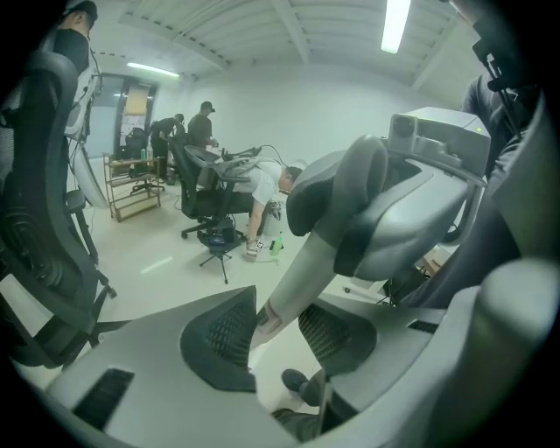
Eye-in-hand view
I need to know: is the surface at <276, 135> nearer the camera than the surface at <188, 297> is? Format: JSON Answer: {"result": false}
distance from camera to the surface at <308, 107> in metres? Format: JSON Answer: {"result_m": 1.64}
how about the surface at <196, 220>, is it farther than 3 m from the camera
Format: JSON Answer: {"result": false}
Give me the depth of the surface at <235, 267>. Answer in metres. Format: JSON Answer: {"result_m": 1.10}
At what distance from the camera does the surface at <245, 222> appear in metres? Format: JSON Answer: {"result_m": 1.75}
